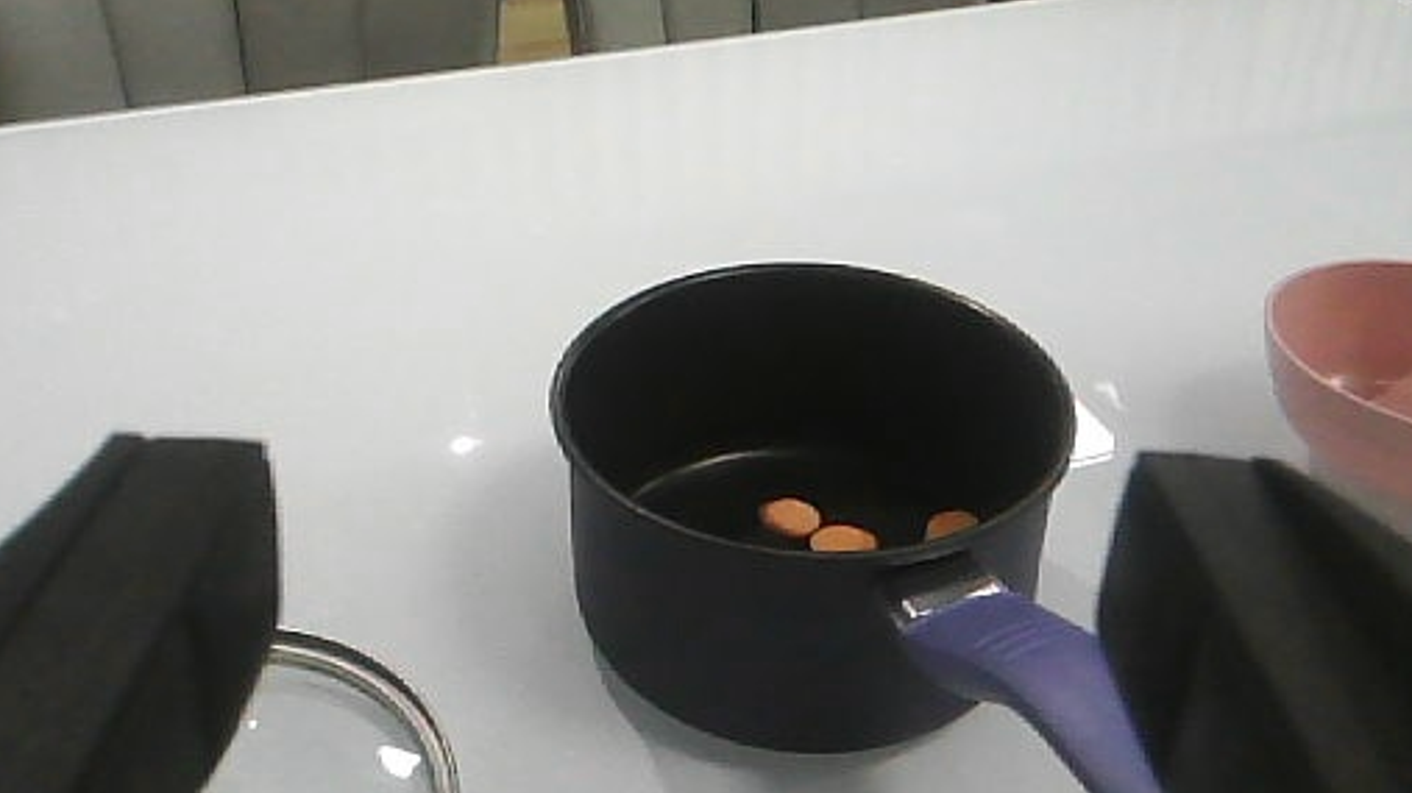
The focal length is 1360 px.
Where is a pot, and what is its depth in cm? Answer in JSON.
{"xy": [856, 393], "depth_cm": 52.8}
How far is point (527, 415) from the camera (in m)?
0.584
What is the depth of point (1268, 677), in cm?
8.1
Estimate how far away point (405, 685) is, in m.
0.437
